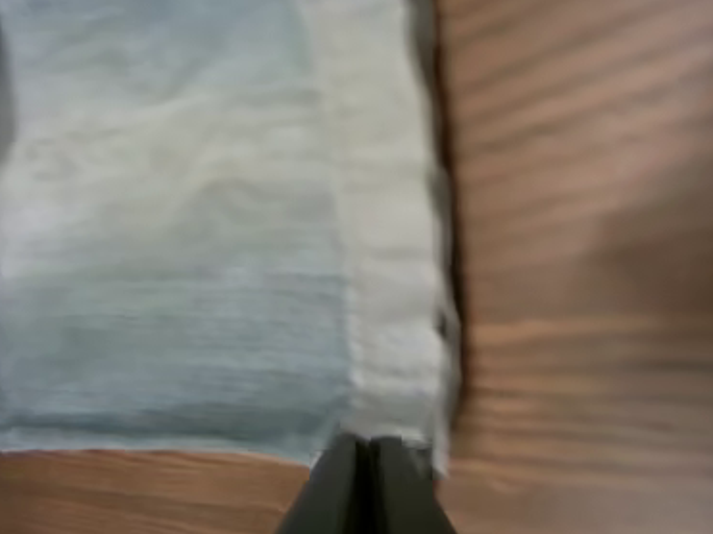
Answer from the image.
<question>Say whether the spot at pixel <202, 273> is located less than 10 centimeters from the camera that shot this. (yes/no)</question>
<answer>No</answer>
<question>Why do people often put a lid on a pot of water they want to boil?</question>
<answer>The lid keeps heat in, so the water boils sooner.</answer>
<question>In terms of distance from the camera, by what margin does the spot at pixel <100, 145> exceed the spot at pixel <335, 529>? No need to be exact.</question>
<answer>Close to 19 centimeters.</answer>
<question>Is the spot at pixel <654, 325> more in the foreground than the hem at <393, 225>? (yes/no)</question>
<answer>Yes</answer>
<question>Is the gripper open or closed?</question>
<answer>The gripper looks closed, or very nearly so.</answer>
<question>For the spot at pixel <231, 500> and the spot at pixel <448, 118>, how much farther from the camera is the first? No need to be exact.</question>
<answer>Depth difference is 10 centimeters.</answer>
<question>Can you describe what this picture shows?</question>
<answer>A blurry close-up shows a pale blue-grey folded cloth lying on a brown wood-grain surface, with dark gripper tips at the bottom edge.</answer>
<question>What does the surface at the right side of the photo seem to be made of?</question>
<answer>Wood, or something wood-look</answer>
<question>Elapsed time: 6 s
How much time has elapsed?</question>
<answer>6 seconds have elapsed.</answer>
